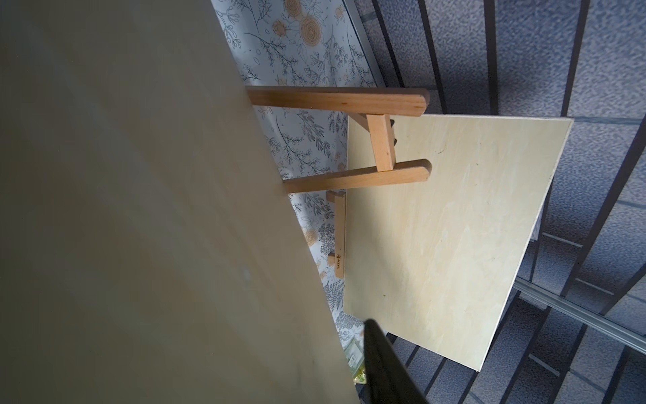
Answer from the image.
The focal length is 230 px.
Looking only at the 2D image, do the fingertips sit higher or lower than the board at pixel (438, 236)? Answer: lower
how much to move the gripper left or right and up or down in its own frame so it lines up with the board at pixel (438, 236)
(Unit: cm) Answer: right 19.4 centimetres, then down 14.1 centimetres
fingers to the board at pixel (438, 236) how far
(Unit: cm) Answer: about 35.5 centimetres
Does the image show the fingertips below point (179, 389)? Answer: no
